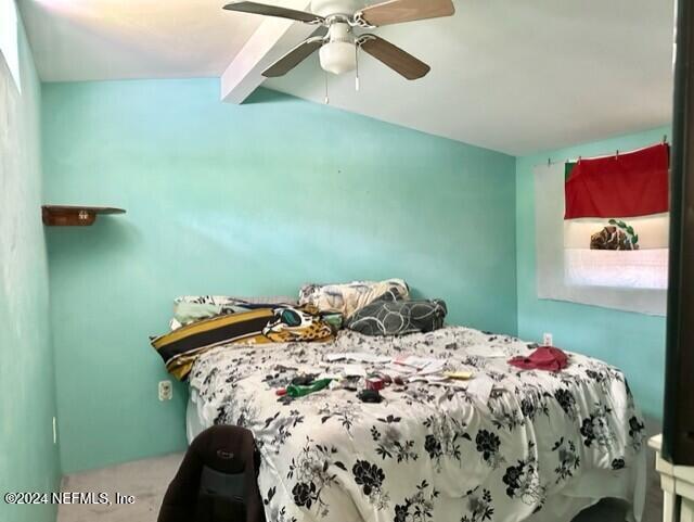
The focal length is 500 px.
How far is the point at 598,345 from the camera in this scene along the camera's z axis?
377cm

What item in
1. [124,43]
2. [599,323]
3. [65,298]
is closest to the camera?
[124,43]

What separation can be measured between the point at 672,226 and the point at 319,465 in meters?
1.31

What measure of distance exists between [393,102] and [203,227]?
5.04ft

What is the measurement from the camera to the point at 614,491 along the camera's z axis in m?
2.28

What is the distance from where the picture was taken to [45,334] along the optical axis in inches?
95.1

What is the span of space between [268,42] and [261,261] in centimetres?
147

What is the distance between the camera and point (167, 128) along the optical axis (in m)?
3.11

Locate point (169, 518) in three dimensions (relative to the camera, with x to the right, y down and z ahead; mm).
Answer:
(-587, 851, 1646)

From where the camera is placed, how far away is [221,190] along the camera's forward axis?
326cm

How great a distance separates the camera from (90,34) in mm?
2260

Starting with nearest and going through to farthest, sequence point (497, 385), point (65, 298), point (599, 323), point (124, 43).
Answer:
point (497, 385) → point (124, 43) → point (65, 298) → point (599, 323)

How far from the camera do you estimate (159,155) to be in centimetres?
309

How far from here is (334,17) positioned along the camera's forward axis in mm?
1855

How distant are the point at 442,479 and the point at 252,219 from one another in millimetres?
2135

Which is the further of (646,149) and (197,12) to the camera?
(646,149)

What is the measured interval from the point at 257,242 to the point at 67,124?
4.27ft

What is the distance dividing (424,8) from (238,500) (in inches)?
71.0

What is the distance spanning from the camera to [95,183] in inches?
116

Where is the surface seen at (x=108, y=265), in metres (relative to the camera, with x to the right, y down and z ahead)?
(-1.42, 0.03, 2.97)

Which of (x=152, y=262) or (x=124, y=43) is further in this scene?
(x=152, y=262)

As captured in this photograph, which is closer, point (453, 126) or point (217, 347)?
point (217, 347)

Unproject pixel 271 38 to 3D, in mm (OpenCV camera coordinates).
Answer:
(-353, -1040, 2326)
